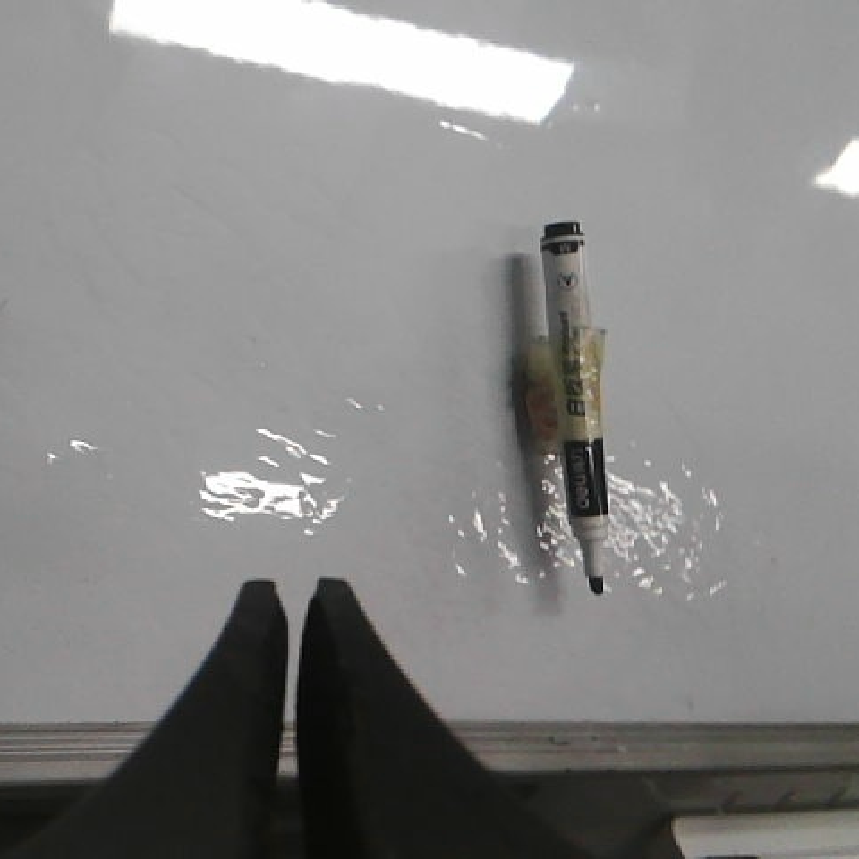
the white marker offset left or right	10.0 centimetres to the right
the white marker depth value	31.1 centimetres
